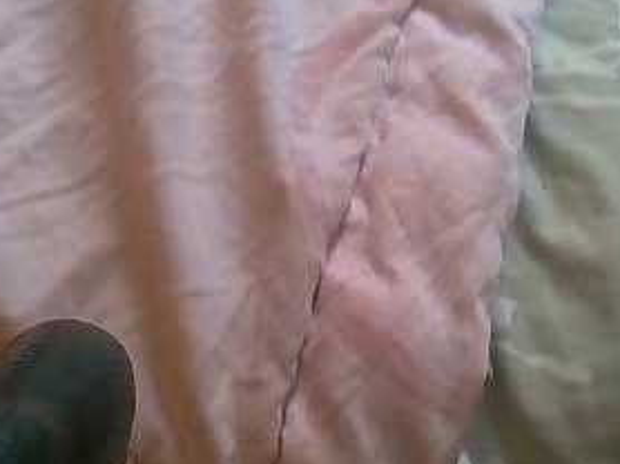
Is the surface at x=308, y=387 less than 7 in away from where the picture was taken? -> No
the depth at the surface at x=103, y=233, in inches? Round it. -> 9
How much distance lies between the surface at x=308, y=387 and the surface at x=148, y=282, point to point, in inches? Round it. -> 2
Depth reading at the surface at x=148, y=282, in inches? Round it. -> 9
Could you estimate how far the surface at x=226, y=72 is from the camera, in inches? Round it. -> 10
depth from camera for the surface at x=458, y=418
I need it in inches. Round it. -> 9
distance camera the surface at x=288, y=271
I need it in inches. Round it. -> 9
